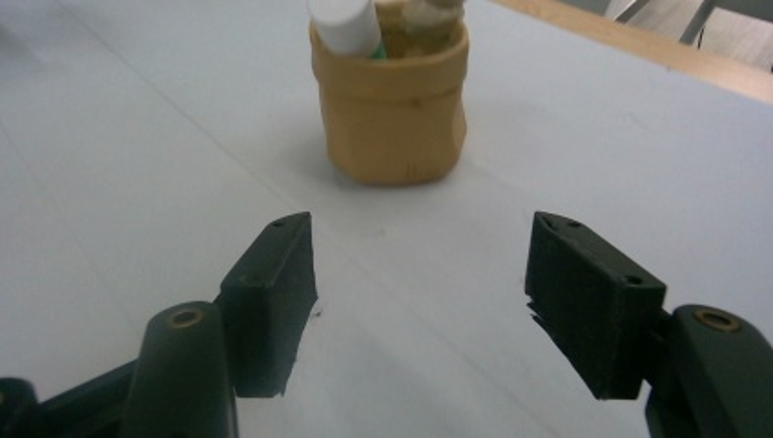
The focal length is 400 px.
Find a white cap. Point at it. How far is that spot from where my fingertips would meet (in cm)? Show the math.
Where the fingertips would meet: pixel (417, 241), depth ≈ 11.2 cm
White cap: pixel (345, 19), depth ≈ 15.5 cm
Ahead = object depth − fingertip depth = 15.5 − 11.2 = 4.3 cm
Right of the fingertips ≈ -2.5 cm
Down from the fingertips ≈ -8.5 cm
Straight-line distance = √(ahead² + right² + down²) = √(4.3² + (-2.5)² + (-8.5)²) = 9.8 cm
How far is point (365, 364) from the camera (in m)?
0.166
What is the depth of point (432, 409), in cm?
15.6
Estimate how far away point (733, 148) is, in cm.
25.5
